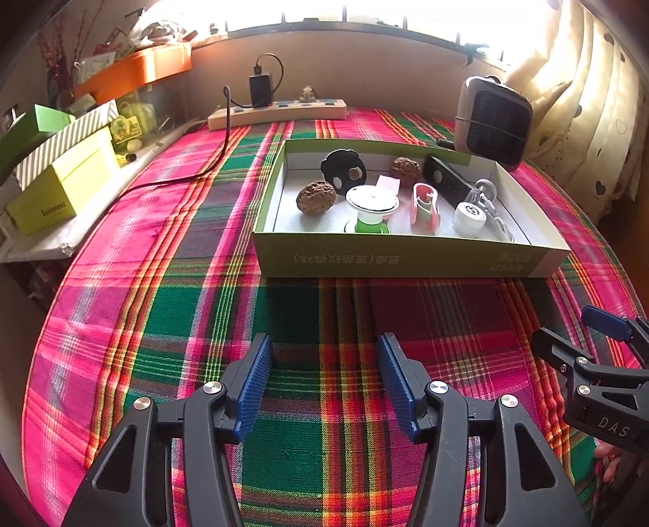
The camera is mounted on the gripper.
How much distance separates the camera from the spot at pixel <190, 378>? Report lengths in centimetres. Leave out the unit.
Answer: 11.3
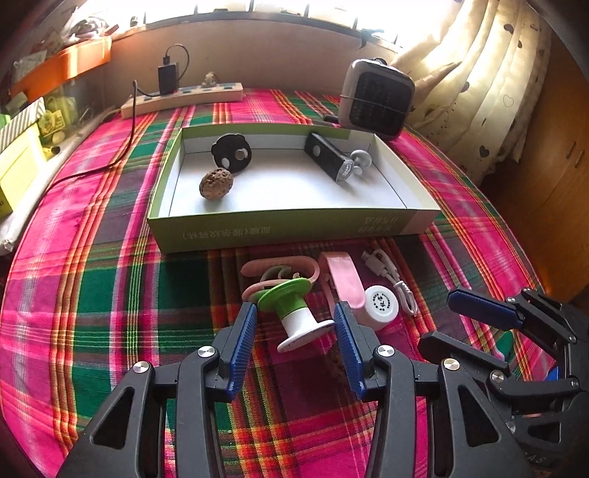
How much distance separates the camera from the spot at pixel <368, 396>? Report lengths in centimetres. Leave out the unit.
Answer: 6.3
